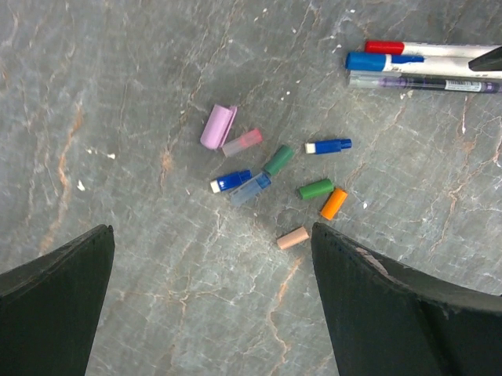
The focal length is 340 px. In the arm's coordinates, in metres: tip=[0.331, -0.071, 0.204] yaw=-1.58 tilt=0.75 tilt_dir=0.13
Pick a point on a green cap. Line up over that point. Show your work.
Green cap: at (282, 156)
Spot straight below the gripper: (238, 182)
Error right in the picture ≈ 0.042 m
Error up in the picture ≈ 0.024 m
Picture right, in the arm's axes = (cos(yaw), sin(yaw)) = (cos(-1.58), sin(-1.58)) = (-0.009, -1.000)
Picture up, in the arm's axes = (-sin(yaw), cos(yaw)) = (1.000, -0.009)
Move = error right * picture right + error up * picture up = 0.042 * (-0.009, -1.000) + 0.024 * (1.000, -0.009) = (0.024, -0.042) m
New position = tip + move = (0.331, -0.071) + (0.024, -0.042) = (0.355, -0.113) m
Distance to move = sqrt(0.024^2 + (-0.042)^2) = 0.048 m
Lined up before the move (within 0.02 m)? 0.048 >= 0.02, so no
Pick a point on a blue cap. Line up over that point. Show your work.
Blue cap: at (361, 60)
Spot straight below the gripper: (238, 182)
Error right in the picture ≈ 0.108 m
Error up in the picture ≈ 0.108 m
Picture right, in the arm's axes = (cos(yaw), sin(yaw)) = (cos(-1.58), sin(-1.58)) = (-0.009, -1.000)
Picture up, in the arm's axes = (-sin(yaw), cos(yaw)) = (1.000, -0.009)
Move = error right * picture right + error up * picture up = 0.108 * (-0.009, -1.000) + 0.108 * (1.000, -0.009) = (0.107, -0.109) m
New position = tip + move = (0.331, -0.071) + (0.107, -0.109) = (0.438, -0.180) m
Distance to move = sqrt(0.107^2 + (-0.109)^2) = 0.153 m
Lined up before the move (within 0.02 m)? 0.153 >= 0.02, so no
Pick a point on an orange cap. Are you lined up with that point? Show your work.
Orange cap: at (331, 207)
Spot straight below the gripper: (238, 182)
Error right in the picture ≈ 0.088 m
Error up in the picture ≈ -0.025 m
Picture right, in the arm's axes = (cos(yaw), sin(yaw)) = (cos(-1.58), sin(-1.58)) = (-0.009, -1.000)
Picture up, in the arm's axes = (-sin(yaw), cos(yaw)) = (1.000, -0.009)
Move = error right * picture right + error up * picture up = 0.088 * (-0.009, -1.000) + (-0.025) * (1.000, -0.009) = (-0.026, -0.088) m
New position = tip + move = (0.331, -0.071) + (-0.026, -0.088) = (0.305, -0.159) m
Distance to move = sqrt((-0.026)^2 + (-0.088)^2) = 0.092 m
Lined up (within 0.02 m)? 0.092 >= 0.02, so no
